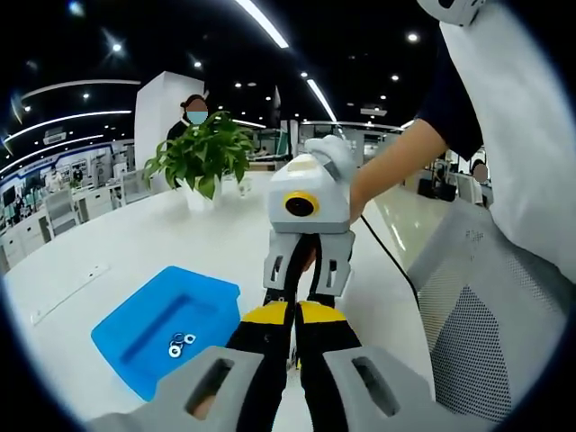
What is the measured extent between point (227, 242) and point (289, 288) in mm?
289

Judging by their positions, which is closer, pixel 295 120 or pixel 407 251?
pixel 407 251

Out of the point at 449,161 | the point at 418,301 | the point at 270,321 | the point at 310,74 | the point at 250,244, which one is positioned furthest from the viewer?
the point at 449,161

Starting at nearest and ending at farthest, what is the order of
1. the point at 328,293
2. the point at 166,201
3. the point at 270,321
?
1. the point at 270,321
2. the point at 328,293
3. the point at 166,201

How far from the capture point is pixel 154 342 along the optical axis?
14.4 centimetres

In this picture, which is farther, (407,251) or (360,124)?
(360,124)

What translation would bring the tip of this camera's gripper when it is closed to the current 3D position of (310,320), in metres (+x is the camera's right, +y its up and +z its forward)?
(0.006, 0.007, -0.033)

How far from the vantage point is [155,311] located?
0.588 feet

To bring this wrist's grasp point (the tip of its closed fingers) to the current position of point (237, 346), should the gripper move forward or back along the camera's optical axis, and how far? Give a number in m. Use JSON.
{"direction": "back", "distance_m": 0.056}

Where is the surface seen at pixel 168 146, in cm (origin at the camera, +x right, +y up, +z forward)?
(-44.5, 25.4, 54.8)

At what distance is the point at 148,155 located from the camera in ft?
8.143

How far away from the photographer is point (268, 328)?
7.6 cm

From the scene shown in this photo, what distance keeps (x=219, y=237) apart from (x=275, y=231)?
0.296 m

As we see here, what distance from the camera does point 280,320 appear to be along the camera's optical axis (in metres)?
0.085

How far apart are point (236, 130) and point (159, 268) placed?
0.473 meters

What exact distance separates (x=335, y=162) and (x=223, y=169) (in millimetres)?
512

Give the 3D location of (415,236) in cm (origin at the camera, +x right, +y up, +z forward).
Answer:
(187.2, -29.9, 243.3)

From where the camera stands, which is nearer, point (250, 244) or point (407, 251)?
point (250, 244)

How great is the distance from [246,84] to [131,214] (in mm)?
4211

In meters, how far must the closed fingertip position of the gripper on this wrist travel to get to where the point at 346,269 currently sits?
0.061

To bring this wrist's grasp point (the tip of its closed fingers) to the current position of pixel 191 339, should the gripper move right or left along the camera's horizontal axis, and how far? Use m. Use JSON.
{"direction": "left", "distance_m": 0.121}

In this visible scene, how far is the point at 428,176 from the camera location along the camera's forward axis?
14.523 feet

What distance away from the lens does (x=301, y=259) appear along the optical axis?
0.601 ft

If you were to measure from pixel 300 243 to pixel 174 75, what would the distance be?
148.18 inches

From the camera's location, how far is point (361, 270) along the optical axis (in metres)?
0.311

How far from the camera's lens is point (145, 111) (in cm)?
225.3

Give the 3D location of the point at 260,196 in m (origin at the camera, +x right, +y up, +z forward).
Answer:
(-0.134, 0.086, 0.809)
